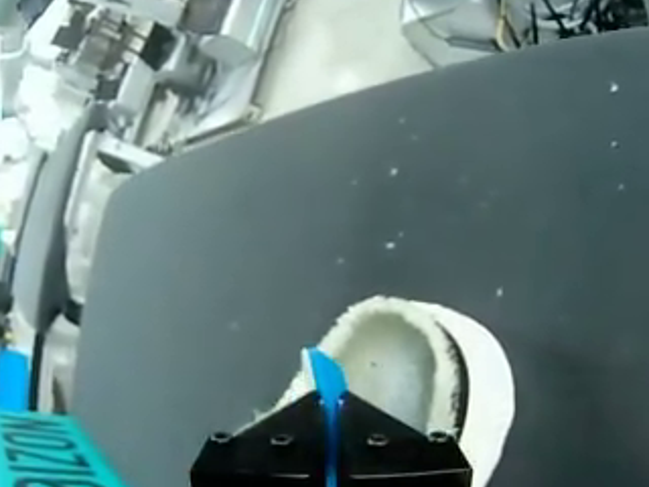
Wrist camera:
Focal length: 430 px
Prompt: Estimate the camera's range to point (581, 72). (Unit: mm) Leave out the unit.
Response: 167

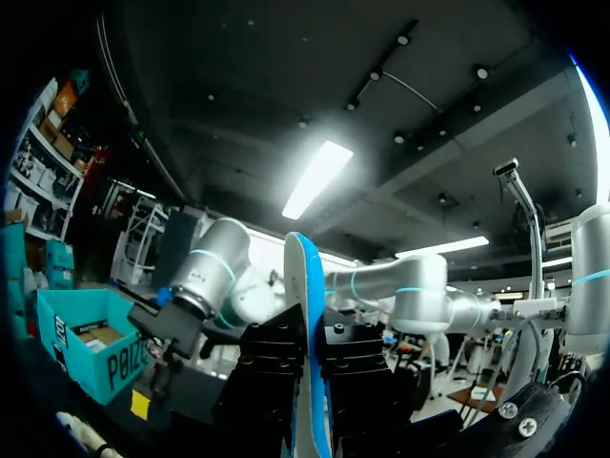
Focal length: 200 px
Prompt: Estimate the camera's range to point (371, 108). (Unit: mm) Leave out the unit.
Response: 1557

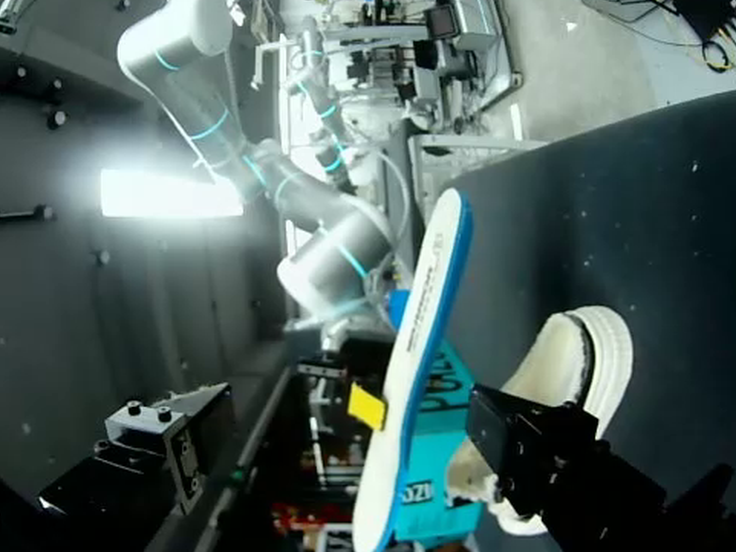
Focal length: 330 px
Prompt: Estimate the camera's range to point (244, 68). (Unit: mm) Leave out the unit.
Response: 3787

